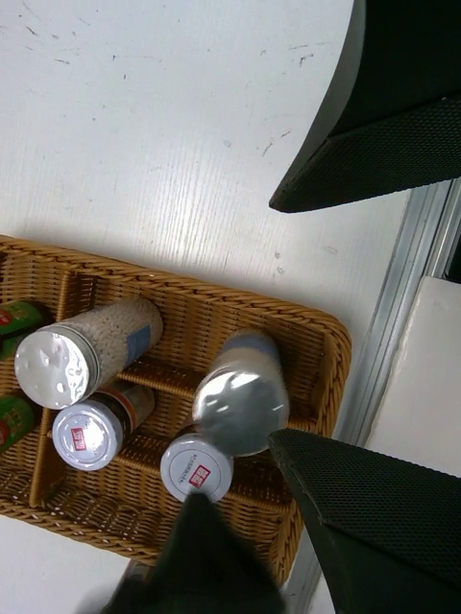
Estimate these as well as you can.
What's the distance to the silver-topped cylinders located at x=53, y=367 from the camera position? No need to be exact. 25 cm.
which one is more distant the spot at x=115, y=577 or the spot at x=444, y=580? The spot at x=115, y=577.
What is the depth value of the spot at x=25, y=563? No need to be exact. 48 cm.
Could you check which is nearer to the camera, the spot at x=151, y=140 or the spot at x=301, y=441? The spot at x=301, y=441.
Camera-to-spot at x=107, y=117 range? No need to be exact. 38 cm.
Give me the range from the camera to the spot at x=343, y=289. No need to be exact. 37 cm.
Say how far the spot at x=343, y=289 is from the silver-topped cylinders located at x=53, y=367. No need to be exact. 26 cm.
